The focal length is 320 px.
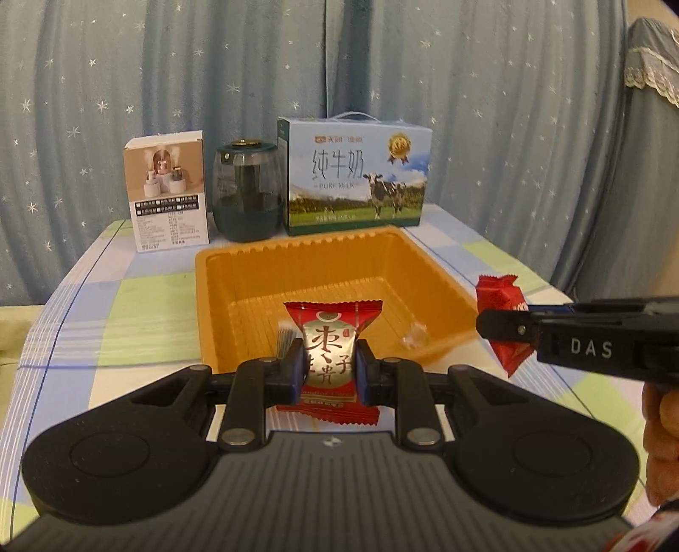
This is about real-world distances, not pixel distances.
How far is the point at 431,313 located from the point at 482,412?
0.307 metres

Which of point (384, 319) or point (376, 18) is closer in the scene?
point (384, 319)

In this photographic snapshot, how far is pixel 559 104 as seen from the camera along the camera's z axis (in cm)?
79.6

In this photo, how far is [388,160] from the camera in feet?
1.795

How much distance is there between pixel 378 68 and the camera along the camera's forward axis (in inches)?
23.76

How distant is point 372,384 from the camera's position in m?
0.096

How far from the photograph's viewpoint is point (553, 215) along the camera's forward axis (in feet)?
3.233

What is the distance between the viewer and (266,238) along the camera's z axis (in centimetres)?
54.1

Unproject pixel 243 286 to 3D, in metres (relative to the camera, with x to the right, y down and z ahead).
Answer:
(-0.108, 0.022, 0.379)

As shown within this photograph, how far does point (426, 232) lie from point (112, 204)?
0.727 meters

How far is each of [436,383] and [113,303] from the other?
1.392ft

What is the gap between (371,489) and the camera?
45 millimetres

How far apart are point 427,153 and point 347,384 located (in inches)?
21.15

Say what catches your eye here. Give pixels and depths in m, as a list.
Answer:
- red-and-silver candy (329,354): 0.138 m

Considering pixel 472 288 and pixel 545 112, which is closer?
pixel 472 288

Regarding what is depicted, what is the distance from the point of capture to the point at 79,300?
34.8 cm

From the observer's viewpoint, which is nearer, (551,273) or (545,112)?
(545,112)

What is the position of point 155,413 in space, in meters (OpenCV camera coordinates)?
(-0.042, 0.035, 0.062)
